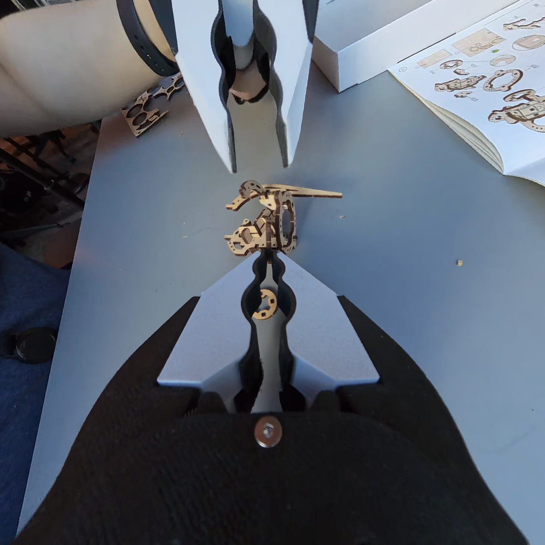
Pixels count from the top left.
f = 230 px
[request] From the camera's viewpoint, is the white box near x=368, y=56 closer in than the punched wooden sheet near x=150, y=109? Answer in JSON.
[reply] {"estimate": true}
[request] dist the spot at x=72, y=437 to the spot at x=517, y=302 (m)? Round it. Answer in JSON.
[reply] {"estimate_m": 0.30}
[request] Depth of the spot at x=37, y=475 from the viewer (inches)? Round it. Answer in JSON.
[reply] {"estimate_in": 7}
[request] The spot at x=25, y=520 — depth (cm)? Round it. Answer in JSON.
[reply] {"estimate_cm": 16}
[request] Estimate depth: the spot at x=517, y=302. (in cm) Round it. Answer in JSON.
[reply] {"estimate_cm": 12}
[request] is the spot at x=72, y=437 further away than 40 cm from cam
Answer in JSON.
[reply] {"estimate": false}
